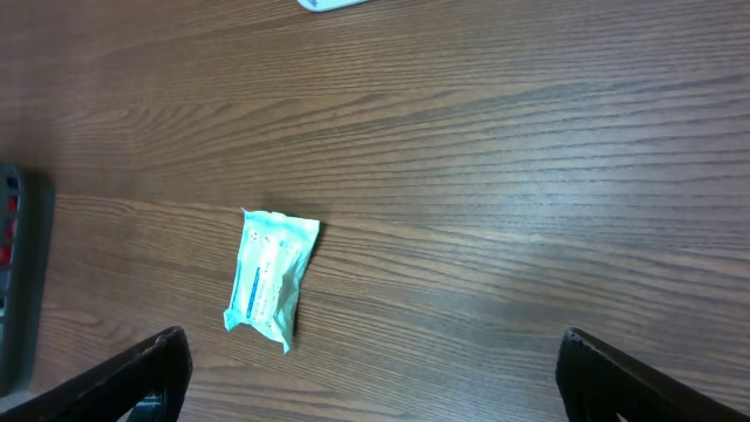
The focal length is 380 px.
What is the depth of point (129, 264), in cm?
48.9
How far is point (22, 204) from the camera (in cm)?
53.1
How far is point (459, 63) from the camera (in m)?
0.330
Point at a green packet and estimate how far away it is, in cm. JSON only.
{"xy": [279, 236], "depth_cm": 36.6}
